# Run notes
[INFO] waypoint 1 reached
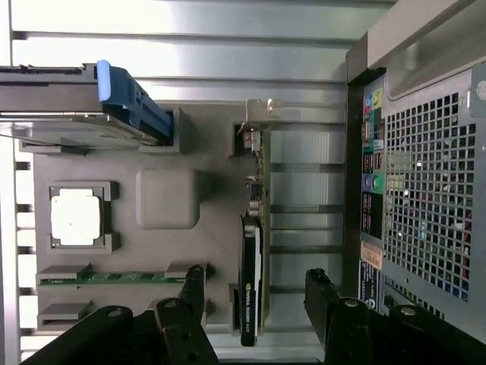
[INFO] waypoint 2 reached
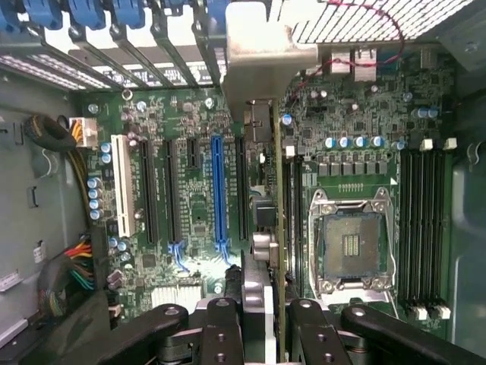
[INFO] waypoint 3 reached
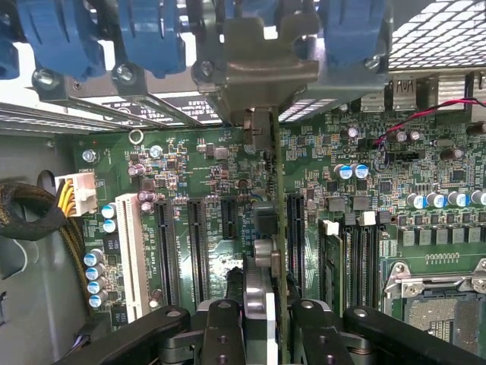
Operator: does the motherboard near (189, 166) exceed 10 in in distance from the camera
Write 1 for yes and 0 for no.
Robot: 0
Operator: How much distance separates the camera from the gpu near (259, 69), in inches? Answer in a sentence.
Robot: The camera's distance to the gpu near (259, 69) comes out to 2.9 in.
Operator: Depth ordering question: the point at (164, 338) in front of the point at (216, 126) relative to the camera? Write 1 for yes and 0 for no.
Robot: 1
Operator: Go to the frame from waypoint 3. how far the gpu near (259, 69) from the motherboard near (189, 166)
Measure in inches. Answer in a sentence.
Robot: In the real scene, the gpu near (259, 69) and the motherboard near (189, 166) are separated by 4.7 in, point to point.
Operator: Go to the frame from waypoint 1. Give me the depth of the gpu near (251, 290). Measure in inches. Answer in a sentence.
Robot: The gpu near (251, 290) has a depth from the camera of 8.2 in.
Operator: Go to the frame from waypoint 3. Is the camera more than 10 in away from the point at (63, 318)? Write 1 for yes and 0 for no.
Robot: 0
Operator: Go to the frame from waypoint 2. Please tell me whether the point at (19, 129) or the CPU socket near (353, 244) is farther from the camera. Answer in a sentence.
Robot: Of the point at (19, 129) and the CPU socket near (353, 244), the one sitting further away is the CPU socket near (353, 244).
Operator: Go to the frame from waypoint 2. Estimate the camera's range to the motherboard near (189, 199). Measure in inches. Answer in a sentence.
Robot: Measured from the camera, the motherboard near (189, 199) is 10.3 in away.
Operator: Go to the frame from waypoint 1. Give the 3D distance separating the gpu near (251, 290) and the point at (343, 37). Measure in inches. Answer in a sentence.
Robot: The gpu near (251, 290) and the point at (343, 37) are 9.6 in apart.
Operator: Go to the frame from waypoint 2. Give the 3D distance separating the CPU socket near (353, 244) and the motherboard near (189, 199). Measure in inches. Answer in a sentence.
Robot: The distance of the CPU socket near (353, 244) from the motherboard near (189, 199) is about 6.0 in.
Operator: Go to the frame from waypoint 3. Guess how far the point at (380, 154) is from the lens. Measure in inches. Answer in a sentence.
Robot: From the lens, the point at (380, 154) is about 7.2 in away.
